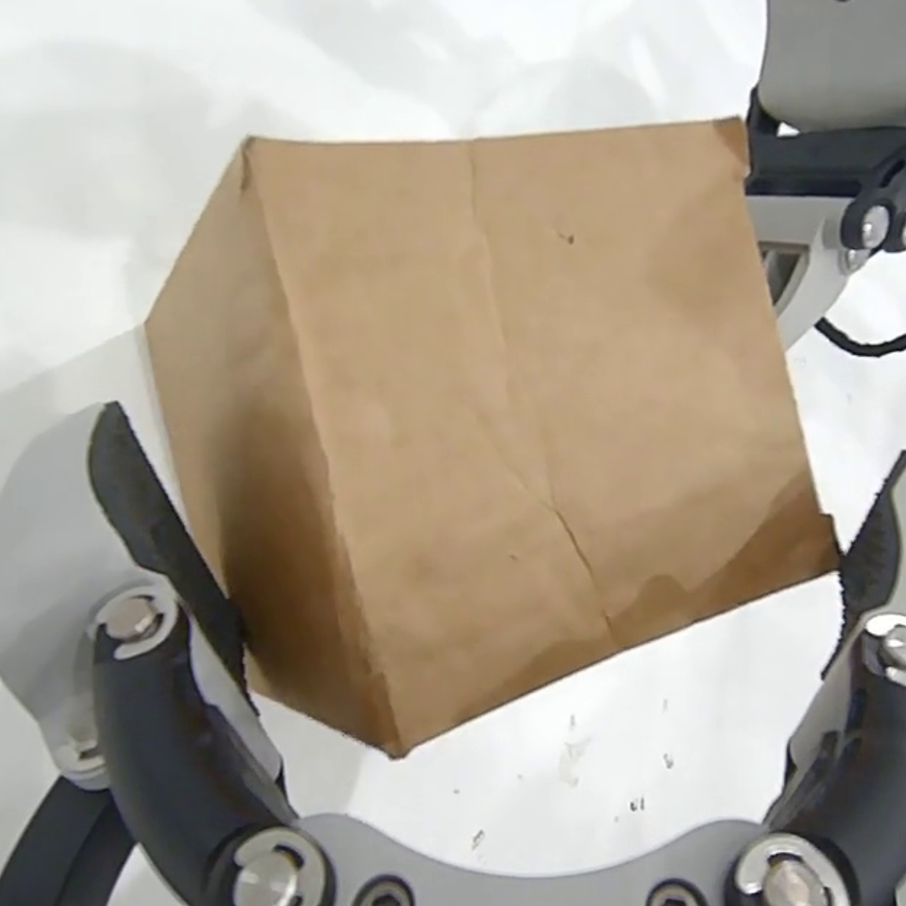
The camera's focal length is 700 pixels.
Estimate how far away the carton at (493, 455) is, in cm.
9.6
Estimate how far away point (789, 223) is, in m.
0.141
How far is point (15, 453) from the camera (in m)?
0.131
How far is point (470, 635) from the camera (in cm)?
9.0
